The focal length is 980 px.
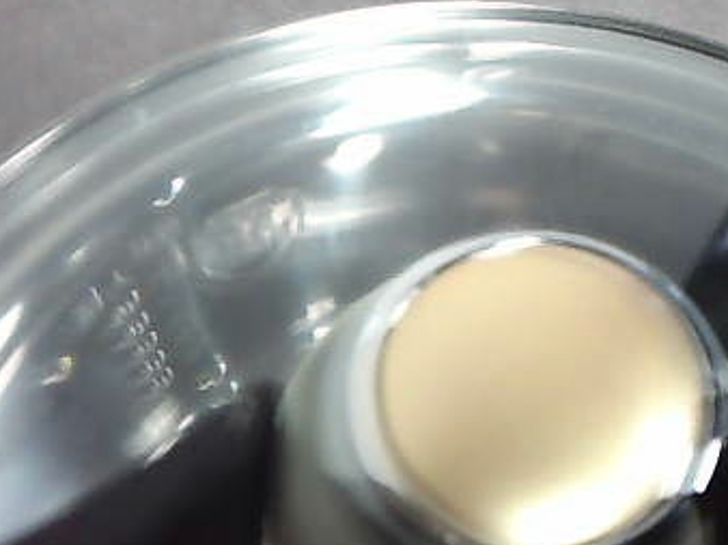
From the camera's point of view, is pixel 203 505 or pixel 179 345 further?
pixel 179 345

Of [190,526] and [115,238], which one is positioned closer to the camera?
[190,526]

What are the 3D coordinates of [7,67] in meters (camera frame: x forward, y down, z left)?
(0.416, -0.084, 0.143)

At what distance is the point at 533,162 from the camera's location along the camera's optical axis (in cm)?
22.0

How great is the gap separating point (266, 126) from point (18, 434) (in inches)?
3.12

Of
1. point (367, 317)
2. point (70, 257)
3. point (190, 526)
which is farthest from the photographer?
point (70, 257)

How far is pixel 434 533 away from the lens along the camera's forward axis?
113mm

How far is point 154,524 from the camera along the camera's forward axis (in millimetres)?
98

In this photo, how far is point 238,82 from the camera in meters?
0.222

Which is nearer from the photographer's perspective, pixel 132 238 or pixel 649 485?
pixel 649 485

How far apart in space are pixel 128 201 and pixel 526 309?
111mm

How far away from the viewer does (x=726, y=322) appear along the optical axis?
215mm

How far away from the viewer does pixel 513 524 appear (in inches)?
4.39

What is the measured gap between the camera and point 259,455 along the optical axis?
4.92 inches

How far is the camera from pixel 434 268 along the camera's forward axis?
5.20 inches

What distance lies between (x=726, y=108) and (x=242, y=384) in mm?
124

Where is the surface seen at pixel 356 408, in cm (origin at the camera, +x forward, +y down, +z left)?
(12.3, 1.7, 0.1)

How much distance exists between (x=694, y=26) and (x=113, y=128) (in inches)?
11.41

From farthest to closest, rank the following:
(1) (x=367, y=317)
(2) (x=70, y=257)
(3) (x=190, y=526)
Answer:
(2) (x=70, y=257) → (1) (x=367, y=317) → (3) (x=190, y=526)

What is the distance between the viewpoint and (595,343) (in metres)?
0.123

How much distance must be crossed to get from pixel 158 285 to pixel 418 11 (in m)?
0.085

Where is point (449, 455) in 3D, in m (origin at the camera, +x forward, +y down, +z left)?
(0.117, 0.022, -0.010)

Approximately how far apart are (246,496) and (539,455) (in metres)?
0.035
